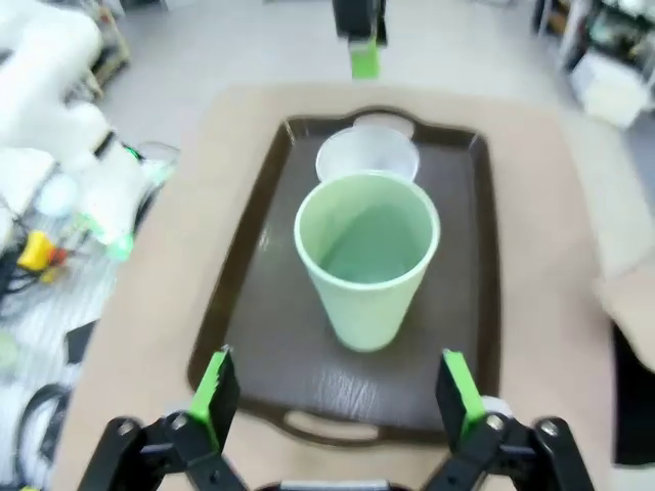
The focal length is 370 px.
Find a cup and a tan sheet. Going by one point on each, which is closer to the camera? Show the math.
Cup: at (366, 230), depth: about 29.2 cm
Tan sheet: at (556, 327), depth: about 33.9 cm
Comparison: 29.2 < 33.9
Closer to the camera: cup
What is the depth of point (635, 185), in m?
1.459
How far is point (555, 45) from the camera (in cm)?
218.6
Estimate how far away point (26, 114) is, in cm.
35.2
